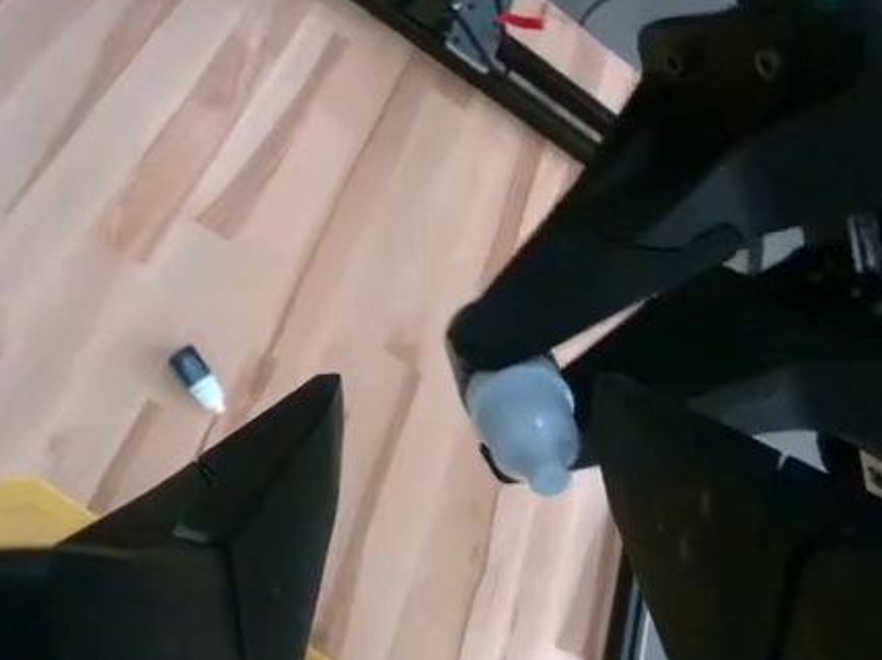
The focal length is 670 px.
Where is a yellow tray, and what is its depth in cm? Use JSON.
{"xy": [23, 515], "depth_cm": 33.1}
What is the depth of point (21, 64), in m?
0.46
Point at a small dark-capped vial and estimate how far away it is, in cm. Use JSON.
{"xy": [192, 371], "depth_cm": 43.4}
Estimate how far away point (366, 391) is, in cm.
50.8
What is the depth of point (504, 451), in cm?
11.0
